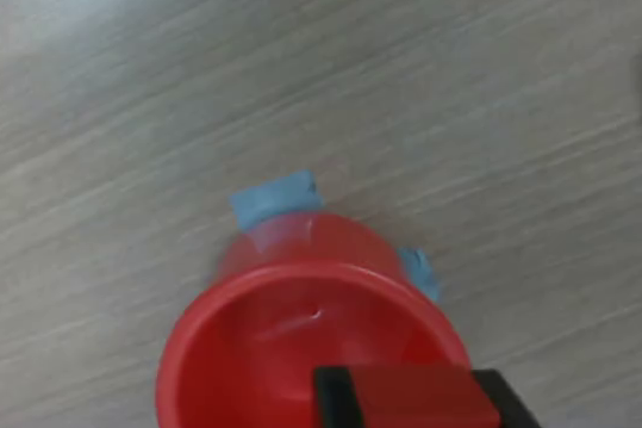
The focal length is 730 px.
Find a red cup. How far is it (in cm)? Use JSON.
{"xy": [312, 291], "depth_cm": 28.1}
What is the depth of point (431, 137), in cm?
27.1
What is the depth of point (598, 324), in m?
0.285
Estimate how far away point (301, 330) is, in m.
0.286
